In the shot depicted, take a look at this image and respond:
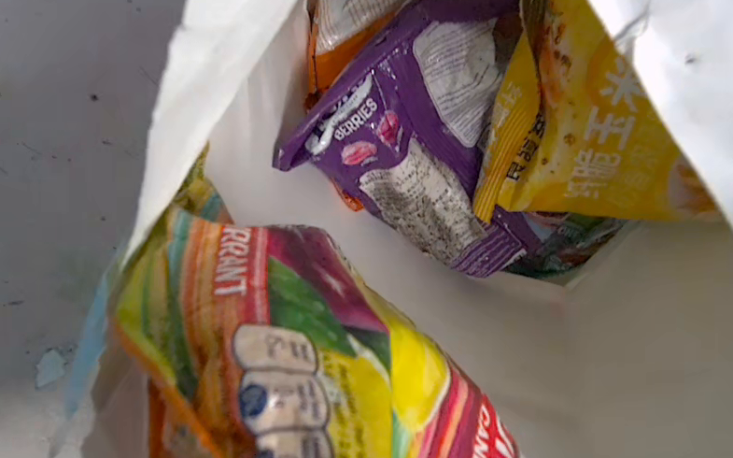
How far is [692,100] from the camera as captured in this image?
0.12 metres

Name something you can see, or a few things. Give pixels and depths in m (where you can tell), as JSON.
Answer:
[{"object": "purple packet", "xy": [411, 128], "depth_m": 0.275}, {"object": "orange-red fruit-print packet", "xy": [364, 436], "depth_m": 0.091}, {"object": "yellow packet", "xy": [584, 128]}]

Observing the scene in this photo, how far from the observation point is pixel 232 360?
0.303 ft

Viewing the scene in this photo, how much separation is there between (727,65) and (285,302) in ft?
0.32

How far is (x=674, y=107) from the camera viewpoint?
0.13 meters

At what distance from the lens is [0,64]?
248 mm

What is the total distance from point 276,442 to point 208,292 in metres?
0.03

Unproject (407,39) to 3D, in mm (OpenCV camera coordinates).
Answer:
(17, -73, 254)

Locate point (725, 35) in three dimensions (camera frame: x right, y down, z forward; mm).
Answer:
(70, -35, 119)

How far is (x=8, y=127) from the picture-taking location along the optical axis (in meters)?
0.24

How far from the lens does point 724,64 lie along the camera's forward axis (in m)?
0.12

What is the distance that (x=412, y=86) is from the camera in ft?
0.87

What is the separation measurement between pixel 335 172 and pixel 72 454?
14.7cm

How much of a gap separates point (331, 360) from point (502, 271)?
24.8 cm

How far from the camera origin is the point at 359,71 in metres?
0.25
